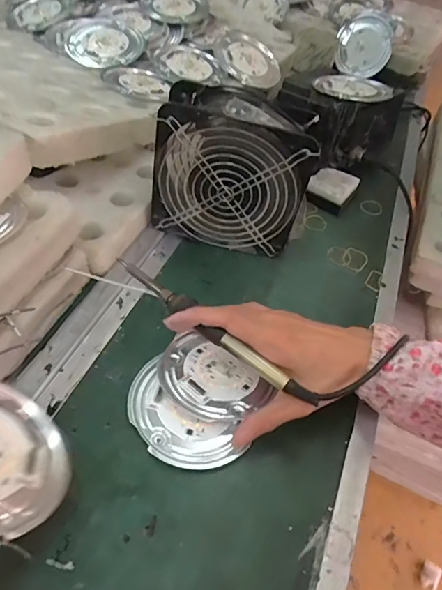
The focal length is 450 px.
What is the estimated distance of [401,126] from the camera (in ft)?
2.646

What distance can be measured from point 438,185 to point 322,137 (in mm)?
204

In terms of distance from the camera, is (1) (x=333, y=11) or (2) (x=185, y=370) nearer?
(2) (x=185, y=370)

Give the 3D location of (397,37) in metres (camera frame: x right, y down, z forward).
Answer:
(0.348, -0.507, 0.885)

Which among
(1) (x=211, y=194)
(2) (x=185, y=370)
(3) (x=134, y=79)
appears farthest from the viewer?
(3) (x=134, y=79)

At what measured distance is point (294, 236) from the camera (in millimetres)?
491

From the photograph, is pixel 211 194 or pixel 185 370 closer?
pixel 185 370

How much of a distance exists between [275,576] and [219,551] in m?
0.039

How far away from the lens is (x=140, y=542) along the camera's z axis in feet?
0.979

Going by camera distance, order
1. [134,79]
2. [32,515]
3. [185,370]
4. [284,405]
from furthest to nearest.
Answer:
1. [134,79]
2. [185,370]
3. [284,405]
4. [32,515]

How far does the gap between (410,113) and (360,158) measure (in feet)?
0.919

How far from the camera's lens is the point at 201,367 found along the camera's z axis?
385 mm

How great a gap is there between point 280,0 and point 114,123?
665mm

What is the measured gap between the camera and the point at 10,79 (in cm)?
50.6

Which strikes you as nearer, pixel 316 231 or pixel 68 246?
pixel 68 246

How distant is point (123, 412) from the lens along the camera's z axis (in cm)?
35.7

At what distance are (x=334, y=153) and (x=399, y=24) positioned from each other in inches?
19.44

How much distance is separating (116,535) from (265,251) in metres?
0.312

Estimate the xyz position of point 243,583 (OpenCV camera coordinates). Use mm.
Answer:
(15, 187, 291)

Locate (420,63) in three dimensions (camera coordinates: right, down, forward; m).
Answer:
(0.393, -0.458, 0.889)

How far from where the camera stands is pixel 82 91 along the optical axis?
0.519 metres

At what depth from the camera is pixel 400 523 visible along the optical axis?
1091 millimetres

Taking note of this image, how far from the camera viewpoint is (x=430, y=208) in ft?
2.137
